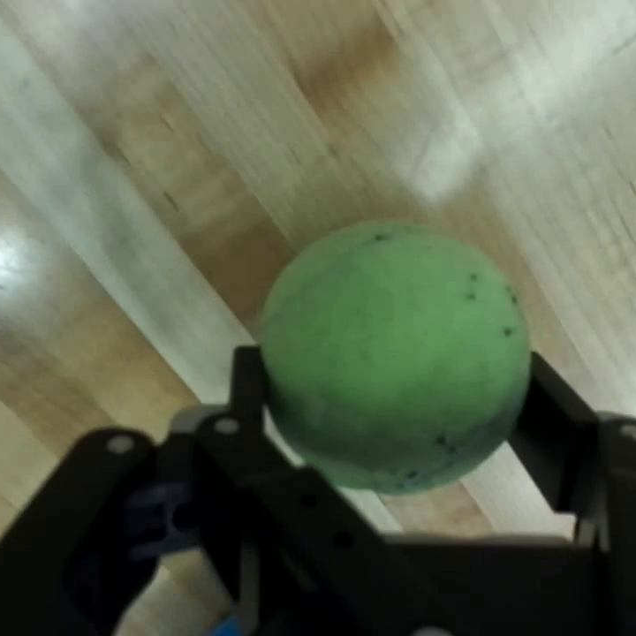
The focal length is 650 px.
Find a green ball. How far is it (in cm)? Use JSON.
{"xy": [396, 347], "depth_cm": 13.7}
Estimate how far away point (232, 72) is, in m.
0.172
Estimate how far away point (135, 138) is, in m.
0.179
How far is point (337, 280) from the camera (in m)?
0.146
